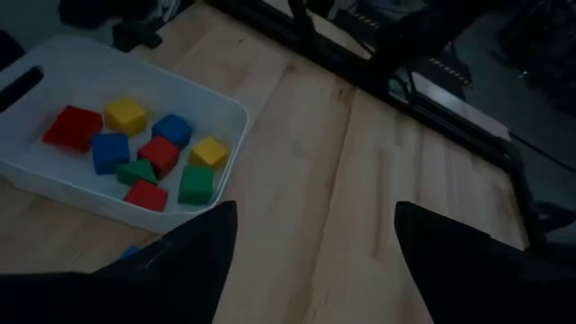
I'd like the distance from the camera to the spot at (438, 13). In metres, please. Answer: Around 0.437 metres.
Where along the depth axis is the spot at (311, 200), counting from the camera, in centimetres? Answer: I'd say 38.4 centimetres.
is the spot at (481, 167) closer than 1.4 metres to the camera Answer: Yes.
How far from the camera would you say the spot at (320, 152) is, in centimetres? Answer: Its depth is about 43.8 centimetres.
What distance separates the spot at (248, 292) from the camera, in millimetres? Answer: Maybe 292 millimetres.
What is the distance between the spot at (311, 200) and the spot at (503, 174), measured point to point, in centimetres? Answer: 48.4 centimetres
